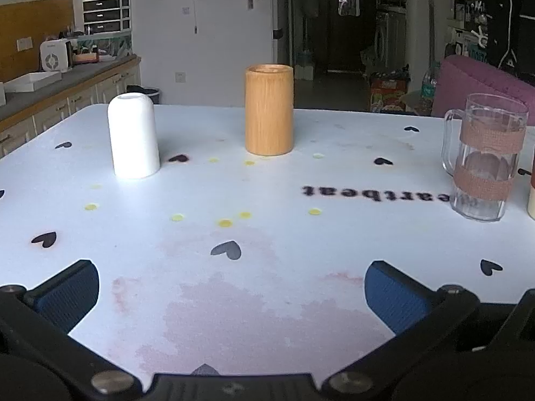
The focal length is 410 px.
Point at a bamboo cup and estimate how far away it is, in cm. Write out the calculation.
Location: (269, 110)
Endpoints: (245, 110), (293, 110)
Apparent span = 293 - 245 = 48 px
Actual span ~ 6.5 cm
Depth = focal length * actual span / apparent span = 410 * 6.5 / 48 = 55.5 cm
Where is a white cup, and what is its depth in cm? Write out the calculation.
Location: (133, 135)
Endpoints: (128, 92), (138, 178)
Apparent span = sqrt((138 - 128)**2 + (178 - 92)**2) = 87 px
Actual span ~ 10.8 cm
Depth = focal length * actual span / apparent span = 410 * 10.8 / 87 = 50.9 cm
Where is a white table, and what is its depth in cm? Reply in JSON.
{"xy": [287, 278], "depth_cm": 31.9}
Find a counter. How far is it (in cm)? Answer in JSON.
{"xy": [27, 105], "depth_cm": 177.1}
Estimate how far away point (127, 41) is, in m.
2.916
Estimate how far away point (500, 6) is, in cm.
102.4
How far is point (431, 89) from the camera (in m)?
2.250
